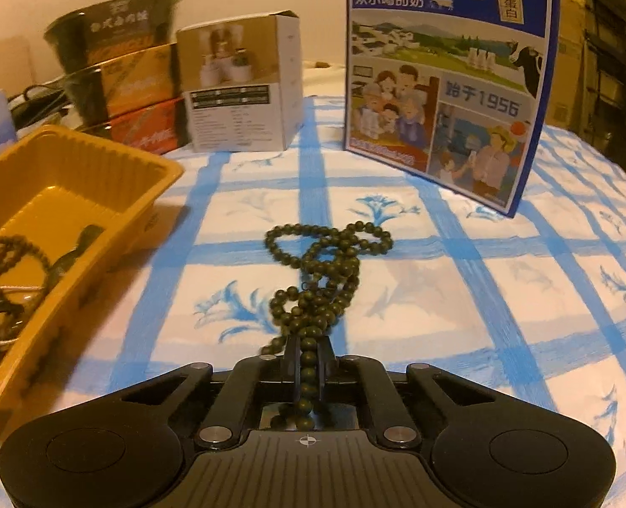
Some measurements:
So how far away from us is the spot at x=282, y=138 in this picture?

38.1 cm or so.

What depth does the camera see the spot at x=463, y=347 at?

Close to 16.6 cm.

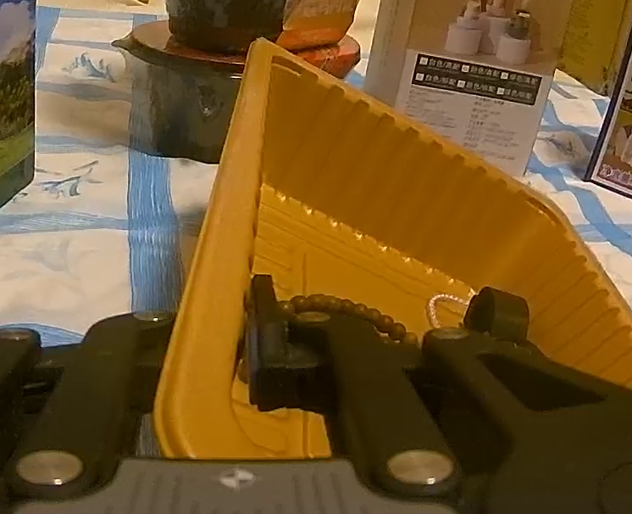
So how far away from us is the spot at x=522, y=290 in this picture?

34.2 cm or so.

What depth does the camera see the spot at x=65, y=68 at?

Close to 53.5 cm.

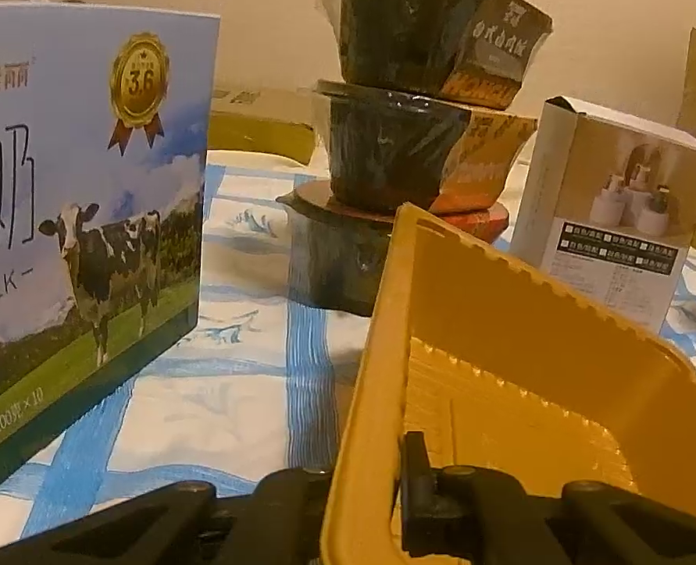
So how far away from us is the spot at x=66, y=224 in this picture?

24.0 cm or so.

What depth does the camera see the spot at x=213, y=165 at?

Close to 73.8 cm.

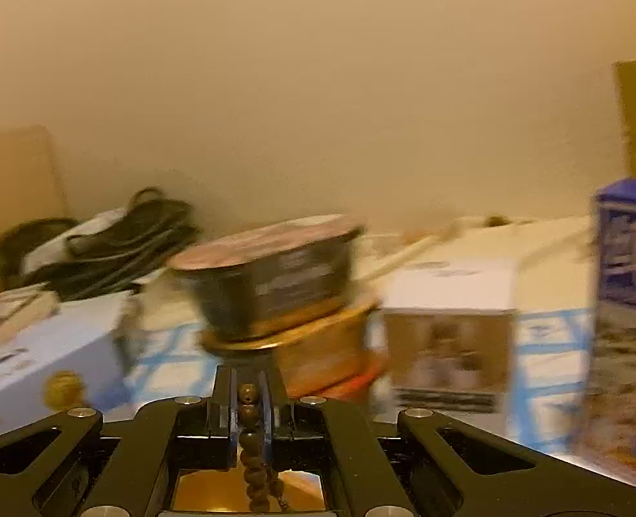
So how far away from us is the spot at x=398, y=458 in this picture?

8.5 cm or so.

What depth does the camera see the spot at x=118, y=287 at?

Close to 98.3 cm.

